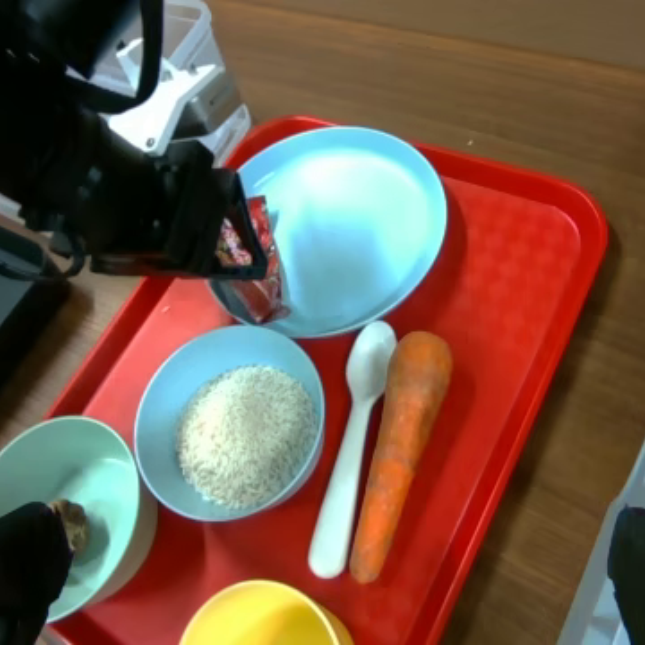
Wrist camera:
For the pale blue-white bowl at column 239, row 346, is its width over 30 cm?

no

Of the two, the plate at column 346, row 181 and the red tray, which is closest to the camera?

the red tray

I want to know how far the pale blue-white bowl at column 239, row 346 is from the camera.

38.0 cm

